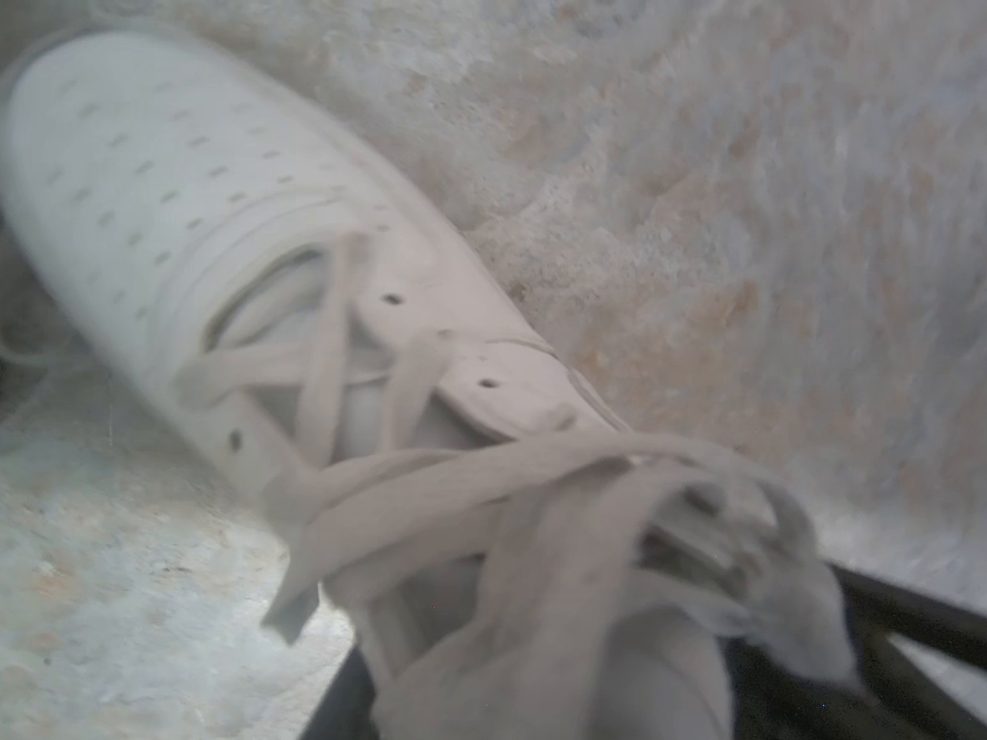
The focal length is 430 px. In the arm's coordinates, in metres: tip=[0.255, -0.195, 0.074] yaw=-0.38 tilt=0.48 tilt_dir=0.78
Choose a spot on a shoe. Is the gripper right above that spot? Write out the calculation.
Shoe: at (265, 239)
Going straight down, the gripper lands at: (405, 541)
Error right in the image: about -0.035 m
Error up in the image: about 0.081 m
Image right, in the arm's axes = (cos(yaw), sin(yaw)) = (cos(-0.38), sin(-0.38)) = (0.929, -0.371)
Image up, in the arm's axes = (-sin(yaw), cos(yaw)) = (0.371, 0.929)
Move = error right * image right + error up * image up = -0.035 * (0.929, -0.371) + 0.081 * (0.371, 0.929) = (-0.002, 0.088) m
Goal = tip + move = (0.255, -0.195) + (-0.002, 0.088) = (0.253, -0.107) m
Length of the move = sqrt((-0.002)^2 + 0.088^2) = 0.088 m
Lined up (within 0.02 m)? 0.088 >= 0.02, so no
